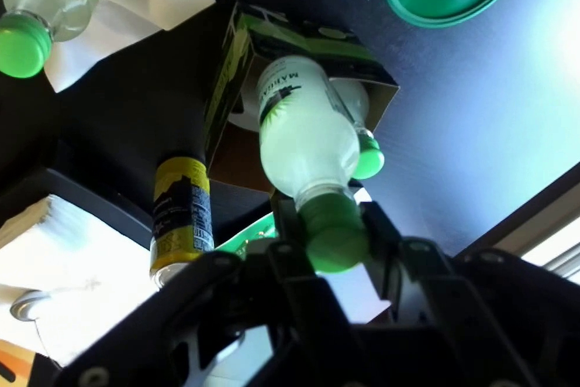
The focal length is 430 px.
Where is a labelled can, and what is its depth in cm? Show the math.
Position in the image: (183, 230)
Edges: (153, 222), (211, 223)
Size in the image = √((211 - 153)² + (223 - 222)²) = 58 px
Real size ≈ 5.3 cm
Depth = focal length · real size / size in the image = 430 · 5.3 / 58 = 39.3 cm
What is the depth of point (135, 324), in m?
0.094
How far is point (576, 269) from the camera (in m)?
1.014
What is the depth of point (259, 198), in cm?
52.0
